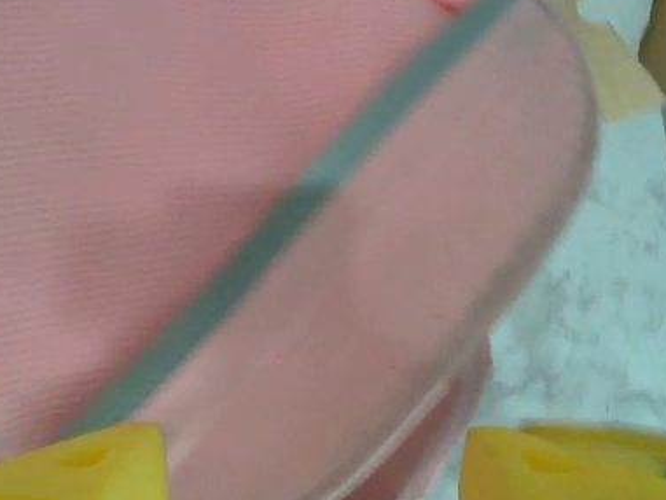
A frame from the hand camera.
<question>Distance between the pink pocket panel @ (189, 182) and the grey strip @ (329, 165) please
Report lengths in centimeters. Round it.</question>
<answer>Looks like 4 cm.</answer>
<question>depth from camera for pixel (158, 245)
Report lengths in centimeters. Round it.</question>
<answer>Approximately 17 cm.</answer>
<question>Which one's nearer, the grey strip @ (329, 165) or pixel (23, 93)?</question>
<answer>Pixel (23, 93) is closer.</answer>
<question>What's the camera's distance to the pink pocket panel @ (189, 182)? Report lengths in centimeters. Round it.</question>
<answer>It's roughly 17 cm from the lens.</answer>
<question>Need to know the nearer one: pixel (215, 126) or pixel (458, 130).</question>
<answer>Pixel (215, 126) is closest.</answer>
<question>From where the camera sits, does pixel (100, 0) lie nearer than pixel (339, 46)?</question>
<answer>yep</answer>
<question>How far away does pixel (158, 212) sit from the point where this was shot? Report lengths in centimeters. Round it.</question>
<answer>That's 17 cm.</answer>
<question>How far is pixel (158, 212) away from pixel (339, 46)? Report lengths in centimeters. Round it.</question>
<answer>I'd say 7 cm.</answer>
